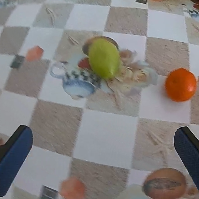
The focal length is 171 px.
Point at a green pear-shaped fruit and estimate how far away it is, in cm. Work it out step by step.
Position in the image: (104, 59)
Endpoints: (89, 48), (118, 68)
Size in pixels = sqrt((118 - 89)^2 + (68 - 48)^2) = 35 px
Actual size ≈ 4.4 cm
Distance = focal length * actual size / size in pixels = 171 * 4.4 / 35 = 21.5 cm
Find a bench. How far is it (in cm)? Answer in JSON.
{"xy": [107, 131], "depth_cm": 19.2}
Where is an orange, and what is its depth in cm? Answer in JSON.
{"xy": [180, 84], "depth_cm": 17.6}
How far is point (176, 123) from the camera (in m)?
0.19
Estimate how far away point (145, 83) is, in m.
0.22
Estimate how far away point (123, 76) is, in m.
0.22
